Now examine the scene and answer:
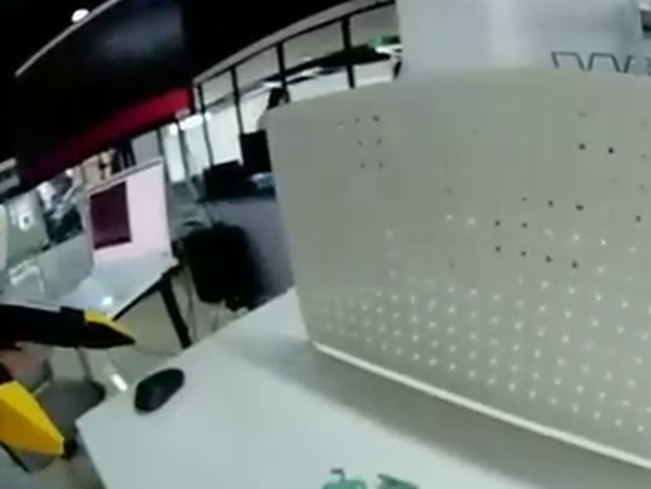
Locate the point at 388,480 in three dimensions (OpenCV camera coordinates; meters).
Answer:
(0.057, 0.226, 0.320)

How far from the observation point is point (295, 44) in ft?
14.12

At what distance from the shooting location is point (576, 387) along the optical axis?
0.30 m

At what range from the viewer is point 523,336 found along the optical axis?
33.6cm

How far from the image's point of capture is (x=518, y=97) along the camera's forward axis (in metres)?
0.28

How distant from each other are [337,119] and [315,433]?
1.198 feet

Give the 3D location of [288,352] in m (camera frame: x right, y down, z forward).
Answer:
(-0.063, 0.172, 0.608)

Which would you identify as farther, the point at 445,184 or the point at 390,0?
the point at 390,0

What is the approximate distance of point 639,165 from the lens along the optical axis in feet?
0.72

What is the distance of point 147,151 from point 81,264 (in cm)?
238.4

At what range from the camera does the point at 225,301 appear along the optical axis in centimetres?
285.1

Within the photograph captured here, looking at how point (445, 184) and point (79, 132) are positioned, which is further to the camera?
point (79, 132)

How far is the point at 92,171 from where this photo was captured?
12.864 ft

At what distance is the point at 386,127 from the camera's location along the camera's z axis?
1.264 ft

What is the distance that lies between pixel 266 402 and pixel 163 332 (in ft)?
8.67

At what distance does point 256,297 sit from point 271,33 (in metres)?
3.43

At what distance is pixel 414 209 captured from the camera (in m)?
0.39

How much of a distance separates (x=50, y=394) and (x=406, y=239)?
1.58m

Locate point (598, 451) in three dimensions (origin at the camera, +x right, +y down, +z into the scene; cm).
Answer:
(28.7, 20.6, 28.9)

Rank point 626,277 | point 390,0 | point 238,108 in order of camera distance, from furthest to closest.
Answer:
point 238,108, point 390,0, point 626,277

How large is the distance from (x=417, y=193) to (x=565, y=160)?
0.15 meters

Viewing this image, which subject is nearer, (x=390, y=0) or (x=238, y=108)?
(x=390, y=0)

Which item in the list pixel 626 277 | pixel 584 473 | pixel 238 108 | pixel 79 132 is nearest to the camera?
pixel 626 277
